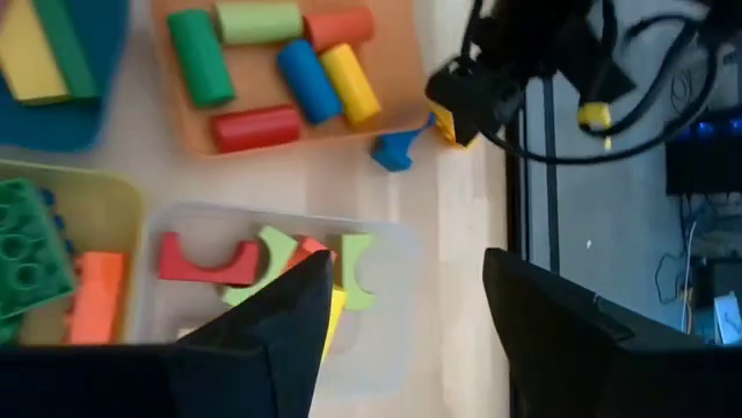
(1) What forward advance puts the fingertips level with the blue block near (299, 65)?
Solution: Still 21.2 centimetres.
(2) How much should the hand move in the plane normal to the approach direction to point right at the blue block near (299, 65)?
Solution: Move 6.7 centimetres left and 5.8 centimetres up.
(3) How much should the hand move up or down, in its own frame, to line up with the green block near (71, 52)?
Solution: It's 6.6 centimetres up in the gripper's frame.
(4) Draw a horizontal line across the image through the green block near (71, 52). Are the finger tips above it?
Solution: No.
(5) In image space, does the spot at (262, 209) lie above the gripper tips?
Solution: Yes.
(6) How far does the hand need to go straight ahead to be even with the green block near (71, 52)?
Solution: Roughly 14.9 centimetres.
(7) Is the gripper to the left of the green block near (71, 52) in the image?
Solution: no
